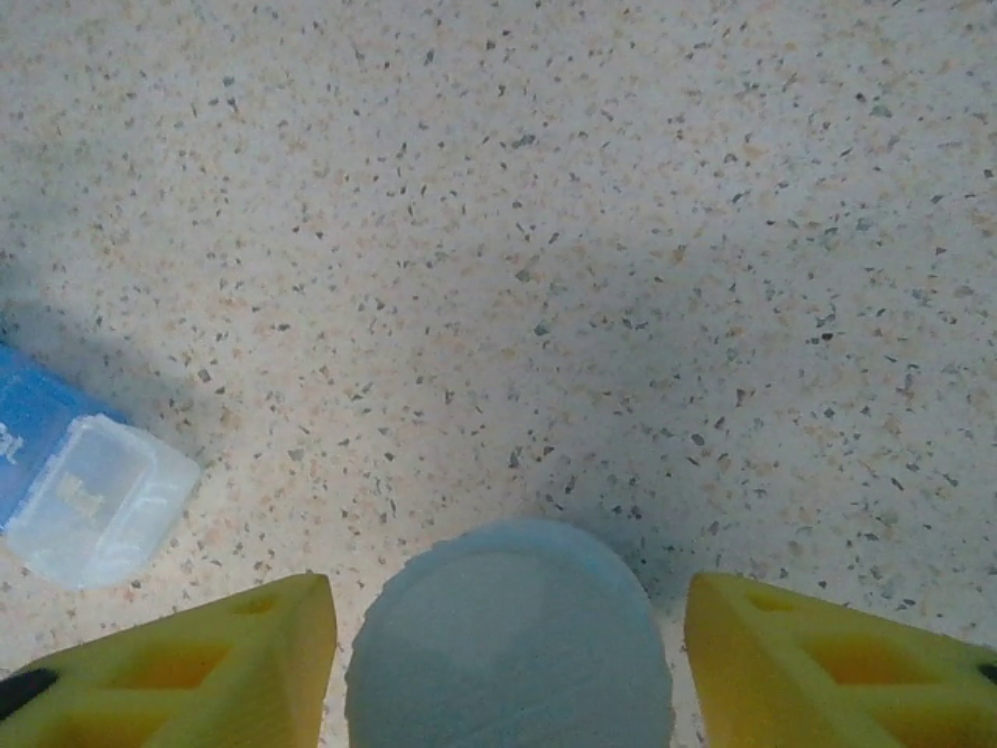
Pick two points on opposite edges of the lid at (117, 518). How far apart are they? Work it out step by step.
Real size ≈ 3.5 cm
Opposite edges: (43, 471), (158, 545)
Size in pixels = sqrt((158 - 43)^2 + (545 - 471)^2) = 137 px
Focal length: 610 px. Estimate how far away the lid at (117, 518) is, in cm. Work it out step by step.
Distance = focal length * real size / size in pixels = 610 * 3.5 / 137 = 15.6 cm
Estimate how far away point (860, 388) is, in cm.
15.3
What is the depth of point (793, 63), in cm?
17.8
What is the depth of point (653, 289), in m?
0.17
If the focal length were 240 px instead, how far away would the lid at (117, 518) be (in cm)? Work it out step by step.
Distance = focal length * real size / size in pixels = 240 * 3.5 / 137 = 6.1 cm
